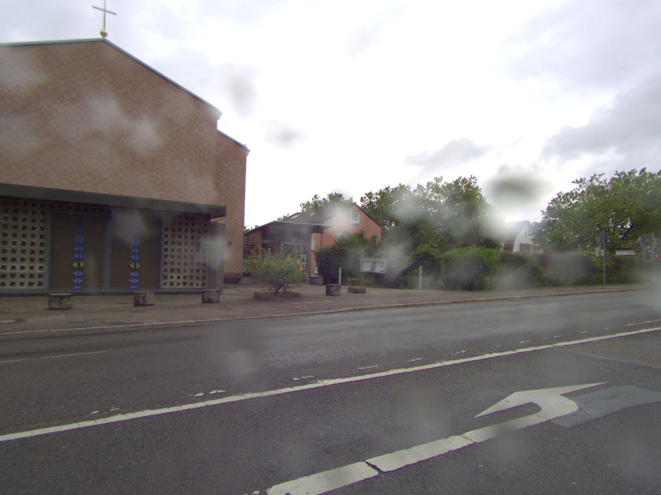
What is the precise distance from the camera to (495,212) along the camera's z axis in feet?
161

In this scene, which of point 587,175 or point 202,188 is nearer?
point 202,188

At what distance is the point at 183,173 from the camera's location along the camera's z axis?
929 inches

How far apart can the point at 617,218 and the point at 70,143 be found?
5808cm

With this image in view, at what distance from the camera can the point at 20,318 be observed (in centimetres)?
998

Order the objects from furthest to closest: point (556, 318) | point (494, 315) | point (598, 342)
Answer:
point (494, 315) → point (556, 318) → point (598, 342)

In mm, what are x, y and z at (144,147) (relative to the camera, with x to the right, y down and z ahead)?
(-9830, -5084, 22475)

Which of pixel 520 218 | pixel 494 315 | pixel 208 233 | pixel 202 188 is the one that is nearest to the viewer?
pixel 494 315

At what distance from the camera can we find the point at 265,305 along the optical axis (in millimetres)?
13238

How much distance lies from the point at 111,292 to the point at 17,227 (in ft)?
13.8

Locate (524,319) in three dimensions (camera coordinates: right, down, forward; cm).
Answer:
(448, 162, 1029)

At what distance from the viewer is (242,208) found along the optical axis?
93.8 feet

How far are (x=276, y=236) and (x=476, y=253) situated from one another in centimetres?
1356

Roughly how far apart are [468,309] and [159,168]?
17645 mm

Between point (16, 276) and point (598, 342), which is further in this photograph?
point (16, 276)

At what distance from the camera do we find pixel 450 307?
43.8 feet

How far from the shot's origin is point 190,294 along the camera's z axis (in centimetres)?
1692

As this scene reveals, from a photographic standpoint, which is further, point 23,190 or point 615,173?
point 615,173

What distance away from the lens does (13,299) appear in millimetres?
13316

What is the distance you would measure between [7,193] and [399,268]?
19.5 metres

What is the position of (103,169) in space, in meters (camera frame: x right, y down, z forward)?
(-11.41, -3.75, 21.23)

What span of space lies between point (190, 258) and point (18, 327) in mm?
11316

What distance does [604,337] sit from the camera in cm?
806
